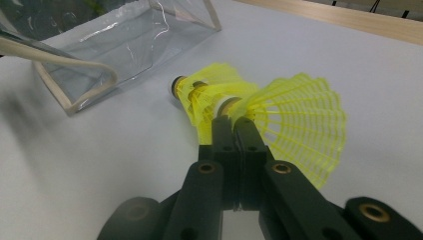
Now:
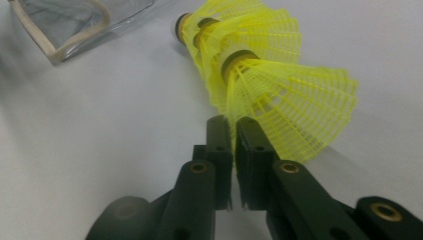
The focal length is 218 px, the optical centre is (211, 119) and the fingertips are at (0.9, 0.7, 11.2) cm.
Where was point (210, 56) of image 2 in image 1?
[202, 107]
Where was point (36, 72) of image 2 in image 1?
[53, 122]
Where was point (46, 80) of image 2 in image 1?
[62, 128]
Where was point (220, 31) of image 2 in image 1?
[211, 91]
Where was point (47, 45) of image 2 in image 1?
[64, 100]
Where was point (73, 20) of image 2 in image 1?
[86, 77]
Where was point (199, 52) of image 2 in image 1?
[191, 104]
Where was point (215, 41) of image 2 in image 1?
[207, 97]
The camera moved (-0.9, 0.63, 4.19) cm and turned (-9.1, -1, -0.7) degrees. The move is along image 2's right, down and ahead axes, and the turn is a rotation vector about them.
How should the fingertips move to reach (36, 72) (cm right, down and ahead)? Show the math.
Match in image 1: (53, 122)
Lens distortion: small
Without the rotation = (53, 122) rotated by (9.1, 1, 0.7) degrees = (57, 85)
Parallax in x = 57 − 36 = 21 px
Pixels from centre = 57 − 211 = -154 px
Depth = (focal length × move right − pixels from centre × move ahead) / parallax = (218 × (-0.9) − (-154) × 4.19) / 21 = (-196.2 − (-645.26)) / 21 = 449.06 / 21 = 21.4 cm
Right of the camera ≈ -17.4 cm
Down from the camera ≈ -4.7 cm
Offset = (right, down, depth) − fingertips = (-17.4, -4.7, 21.4) − (0.9, 0.7, 11.2) = (-18.3, -5.4, 10.2) cm
Is that point where the fingertips would close? no
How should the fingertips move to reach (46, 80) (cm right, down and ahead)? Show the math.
Match in image 1: (62, 128)
Lens distortion: small
Without the rotation = (62, 128) rotated by (9.1, 1, 0.7) degrees = (67, 92)
Parallax in x = 67 − 46 = 21 px
Pixels from centre = 67 − 211 = -144 px
Depth = (focal length × move right − pixels from centre × move ahead) / parallax = (218 × (-0.9) − (-144) × 4.19) / 21 = (-196.2 − (-603.36)) / 21 = 407.16 / 21 = 19.4 cm
Right of the camera ≈ -14.9 cm
Down from the camera ≈ -3.5 cm
Offset = (right, down, depth) − fingertips = (-14.9, -3.5, 19.4) − (0.9, 0.7, 11.2) = (-15.8, -4.2, 8.2) cm
Is that point where the fingertips would close? no
